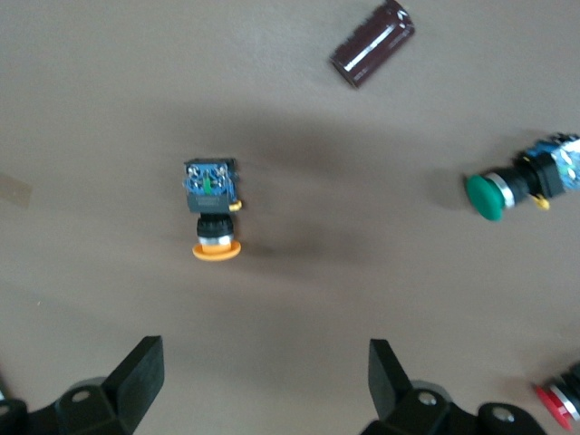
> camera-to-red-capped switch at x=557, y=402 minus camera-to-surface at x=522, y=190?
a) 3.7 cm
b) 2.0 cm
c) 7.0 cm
c)
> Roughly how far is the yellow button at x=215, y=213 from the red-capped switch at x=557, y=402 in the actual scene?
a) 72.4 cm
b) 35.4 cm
b)
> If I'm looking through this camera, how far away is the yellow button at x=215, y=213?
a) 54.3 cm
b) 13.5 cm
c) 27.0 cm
c)
